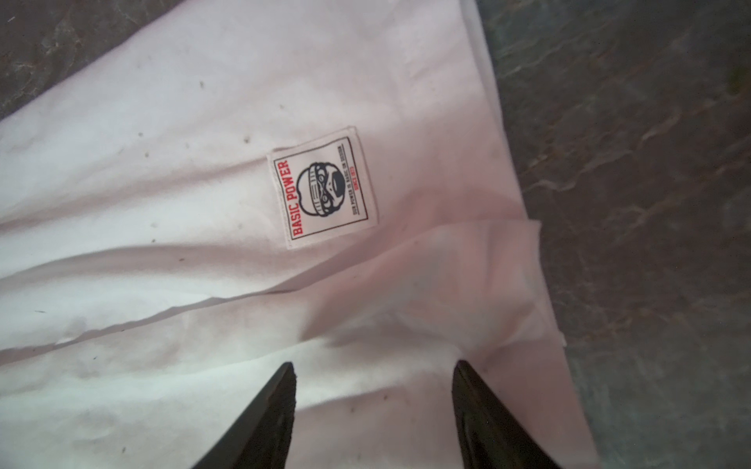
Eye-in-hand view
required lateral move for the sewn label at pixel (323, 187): Left
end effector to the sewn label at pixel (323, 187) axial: 1.8in
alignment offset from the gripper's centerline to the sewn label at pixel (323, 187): Left by 0.7in, up by 2.0in
